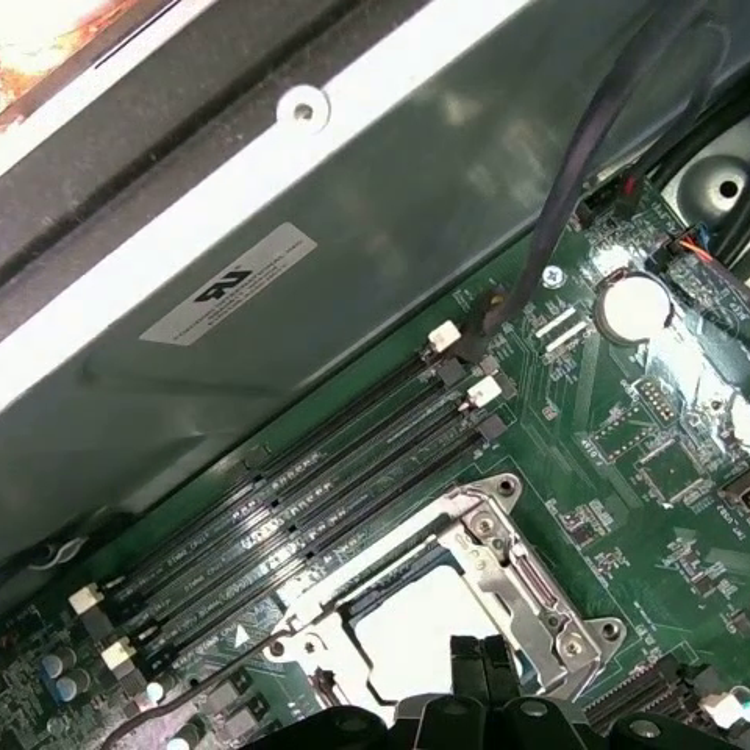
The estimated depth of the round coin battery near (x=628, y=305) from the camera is 19.4 centimetres.
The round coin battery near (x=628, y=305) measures 2.4 centimetres across.
